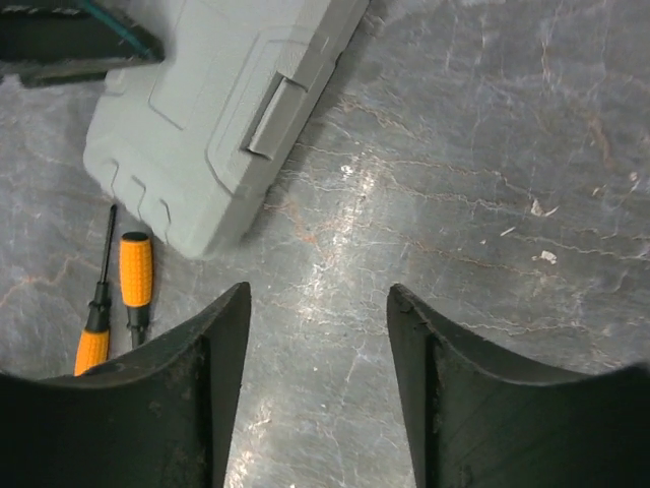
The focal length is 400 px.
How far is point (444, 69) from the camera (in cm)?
20.9
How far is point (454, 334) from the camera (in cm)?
9.5
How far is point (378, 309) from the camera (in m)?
0.243
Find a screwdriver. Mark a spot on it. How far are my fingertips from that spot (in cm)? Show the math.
Where the fingertips would meet: pixel (317, 292), depth ~ 14.9 cm
Screwdriver: pixel (136, 259), depth ~ 29.1 cm
Forward = object depth - fingertip depth = 29.1 - 14.9 = 14.2 cm
Right of the fingertips ~ -13.5 cm
Down from the fingertips ~ -0.7 cm
Distance = sqrt(forward**2 + right**2 + down**2) = sqrt(14.2**2 + (-13.5)**2 + (-0.7)**2) = 19.6 cm
